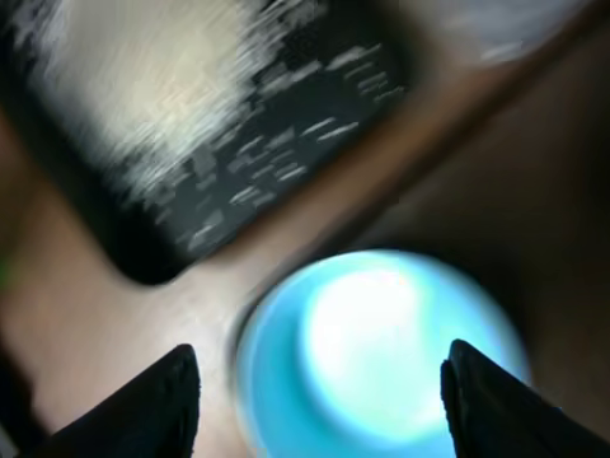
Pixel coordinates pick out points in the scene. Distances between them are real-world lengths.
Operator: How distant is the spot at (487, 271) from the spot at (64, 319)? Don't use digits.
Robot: two hundred forty-nine millimetres
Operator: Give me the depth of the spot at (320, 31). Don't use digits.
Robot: two hundred twenty-eight millimetres
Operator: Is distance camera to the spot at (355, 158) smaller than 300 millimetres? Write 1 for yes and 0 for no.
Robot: 1
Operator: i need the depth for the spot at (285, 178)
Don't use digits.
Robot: two hundred thirty-one millimetres
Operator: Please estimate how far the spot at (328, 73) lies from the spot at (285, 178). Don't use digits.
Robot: sixty-three millimetres
